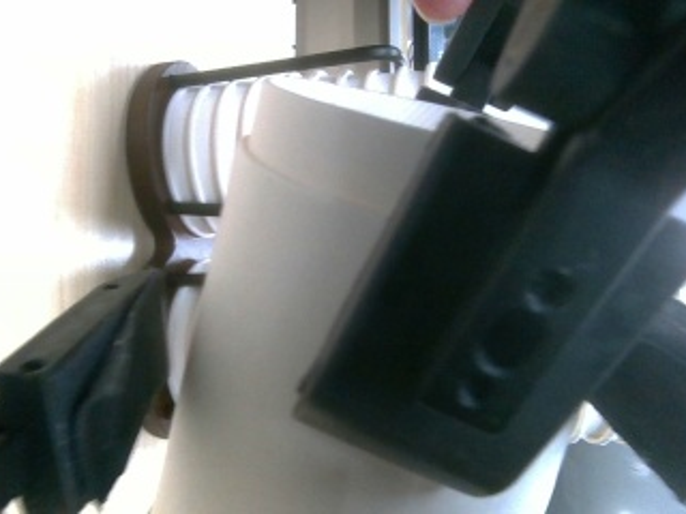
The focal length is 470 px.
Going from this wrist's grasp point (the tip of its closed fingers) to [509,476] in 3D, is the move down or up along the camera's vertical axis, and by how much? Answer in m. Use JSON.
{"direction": "down", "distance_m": 0.020}

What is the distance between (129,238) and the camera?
0.741 feet

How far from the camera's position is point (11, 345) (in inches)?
6.26

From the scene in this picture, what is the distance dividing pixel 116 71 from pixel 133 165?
0.141 ft

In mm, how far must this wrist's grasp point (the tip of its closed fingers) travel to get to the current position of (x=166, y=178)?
154

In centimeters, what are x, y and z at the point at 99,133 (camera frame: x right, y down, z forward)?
(-10.7, -5.4, 19.9)

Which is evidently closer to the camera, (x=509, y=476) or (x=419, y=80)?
(x=509, y=476)

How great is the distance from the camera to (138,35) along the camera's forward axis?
0.733ft

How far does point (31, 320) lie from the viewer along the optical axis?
0.167 meters

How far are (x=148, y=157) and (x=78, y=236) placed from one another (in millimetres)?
51

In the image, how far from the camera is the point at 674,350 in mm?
68

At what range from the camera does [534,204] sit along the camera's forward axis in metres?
0.035

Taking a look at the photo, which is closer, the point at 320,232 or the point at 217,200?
the point at 320,232

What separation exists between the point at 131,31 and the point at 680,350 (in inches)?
9.61

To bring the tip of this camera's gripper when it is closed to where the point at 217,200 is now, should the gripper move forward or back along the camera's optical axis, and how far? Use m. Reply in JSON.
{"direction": "forward", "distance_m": 0.118}

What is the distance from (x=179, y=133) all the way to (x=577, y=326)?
0.216 metres

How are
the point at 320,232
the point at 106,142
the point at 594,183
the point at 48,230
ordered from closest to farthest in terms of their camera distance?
the point at 594,183 < the point at 320,232 < the point at 48,230 < the point at 106,142

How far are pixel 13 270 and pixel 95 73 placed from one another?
3.59 inches

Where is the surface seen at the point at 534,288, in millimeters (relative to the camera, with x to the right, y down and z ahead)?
(14, 2, 35)

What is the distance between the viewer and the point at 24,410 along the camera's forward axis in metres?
0.054

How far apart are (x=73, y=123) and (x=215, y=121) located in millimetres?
60

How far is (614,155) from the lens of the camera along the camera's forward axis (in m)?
0.040

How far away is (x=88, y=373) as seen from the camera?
0.062m

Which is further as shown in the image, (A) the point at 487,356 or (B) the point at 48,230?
(B) the point at 48,230

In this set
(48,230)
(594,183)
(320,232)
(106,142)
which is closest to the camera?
(594,183)

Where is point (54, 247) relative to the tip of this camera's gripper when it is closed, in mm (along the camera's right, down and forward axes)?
(-117, -10, 64)

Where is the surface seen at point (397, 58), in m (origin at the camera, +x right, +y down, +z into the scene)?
(0.026, -0.094, 0.223)
